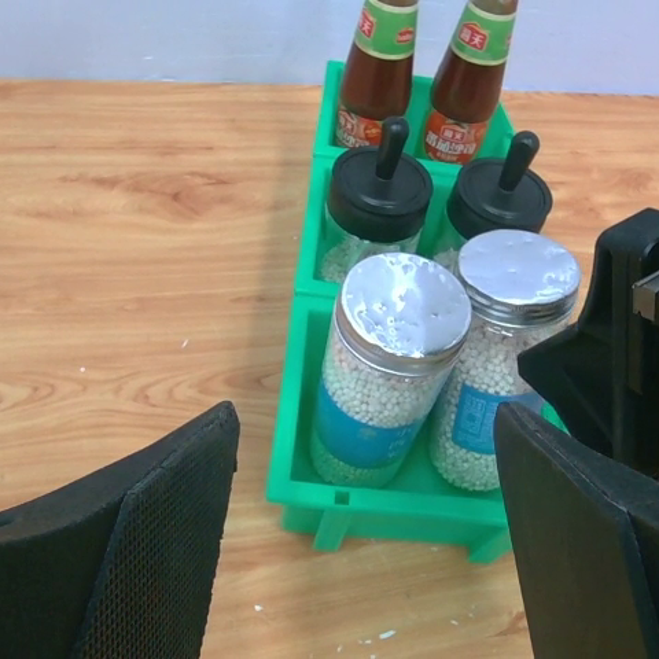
Please estimate how far the jar at (401, 315) lies ahead of the gripper tips along its pointing axis. (Unit: inches) Answer: 3.2 inches
Tell me the sideways offset of the jar at (401, 315) relative to the end effector. (Unit: inches) Answer: right: 0.5 inches
